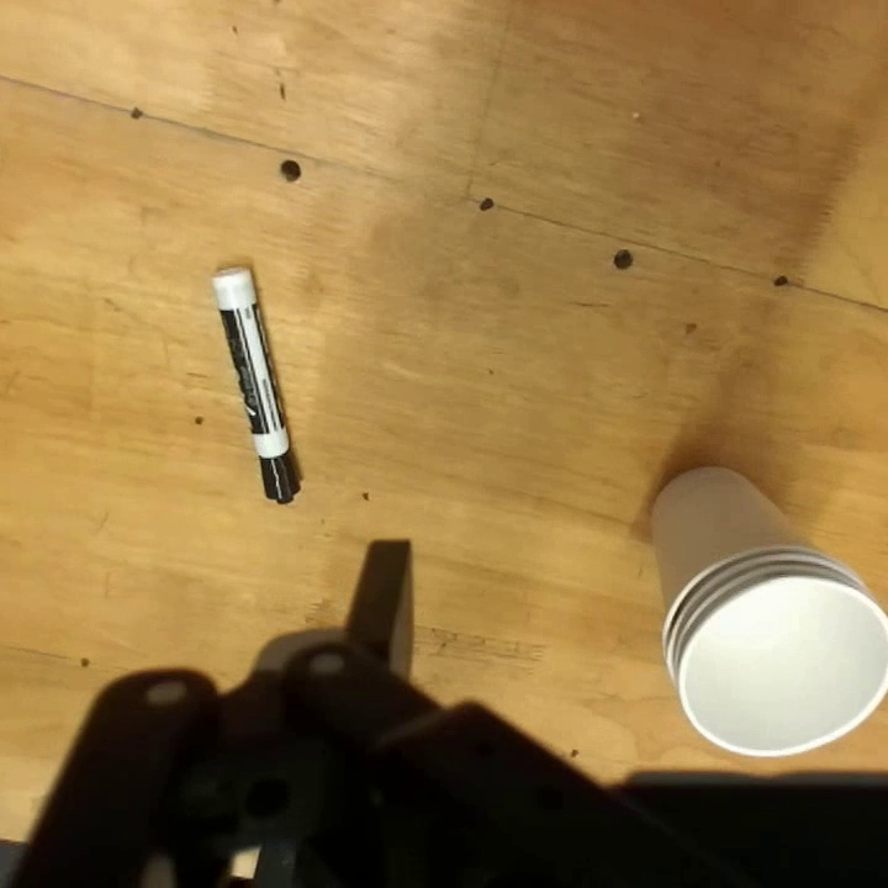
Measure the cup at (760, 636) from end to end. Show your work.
Real size ≈ 12.7 cm
Edge pixels: (651, 527), (852, 728)
Size in pixels = √((852 − 651)² + (728 − 527)²) = 284 px
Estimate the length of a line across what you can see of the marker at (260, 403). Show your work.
Real size ≈ 12.0 cm
Edge pixels: (229, 269), (283, 503)
Size in pixels = √((283 − 229)² + (503 − 269)²) = 240 px
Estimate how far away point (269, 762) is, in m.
0.111
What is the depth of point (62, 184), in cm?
40.9
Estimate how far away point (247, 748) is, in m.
0.110
